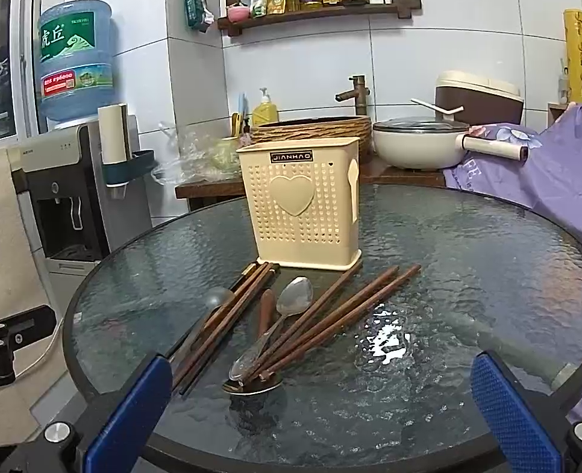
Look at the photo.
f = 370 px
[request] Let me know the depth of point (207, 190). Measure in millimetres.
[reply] 1095
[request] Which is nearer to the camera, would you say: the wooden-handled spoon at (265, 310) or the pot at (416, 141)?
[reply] wooden-handled spoon
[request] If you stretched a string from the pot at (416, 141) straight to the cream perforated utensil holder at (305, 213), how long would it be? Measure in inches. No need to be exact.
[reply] 23
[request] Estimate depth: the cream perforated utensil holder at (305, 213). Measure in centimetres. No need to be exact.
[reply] 45
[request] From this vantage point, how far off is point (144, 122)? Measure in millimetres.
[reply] 1134
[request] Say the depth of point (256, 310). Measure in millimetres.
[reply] 388
